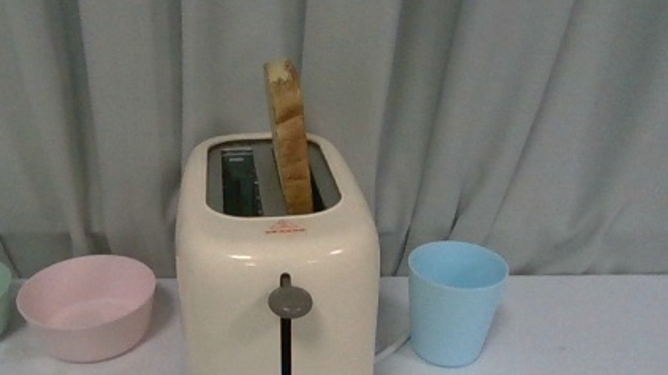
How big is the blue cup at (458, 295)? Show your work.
Actual size ≈ 10.2 cm
Edges: (458, 242), (458, 366)
Apparent size = 366 − 242 = 124 px
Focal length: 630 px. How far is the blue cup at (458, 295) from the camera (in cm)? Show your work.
Distance from the camera = focal length × actual size ÷ apparent size = 630 × 10.2 ÷ 124 = 51.8 cm
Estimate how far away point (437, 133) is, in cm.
53.6
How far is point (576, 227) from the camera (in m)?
0.594
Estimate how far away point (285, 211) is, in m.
0.421
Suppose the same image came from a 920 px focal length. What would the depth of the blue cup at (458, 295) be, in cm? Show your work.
Distance from the camera = focal length × actual size ÷ apparent size = 920 × 10.2 ÷ 124 = 75.7 cm
